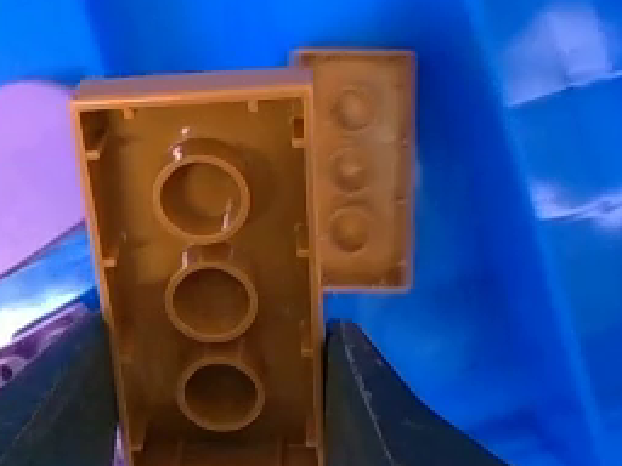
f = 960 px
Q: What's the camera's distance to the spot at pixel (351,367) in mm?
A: 121
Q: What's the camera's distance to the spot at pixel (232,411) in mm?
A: 141
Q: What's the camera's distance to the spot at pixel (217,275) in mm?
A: 135
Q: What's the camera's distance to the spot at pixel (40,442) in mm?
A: 93
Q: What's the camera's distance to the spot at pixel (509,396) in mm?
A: 270
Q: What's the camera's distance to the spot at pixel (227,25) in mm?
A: 260
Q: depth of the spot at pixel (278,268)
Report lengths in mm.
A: 134
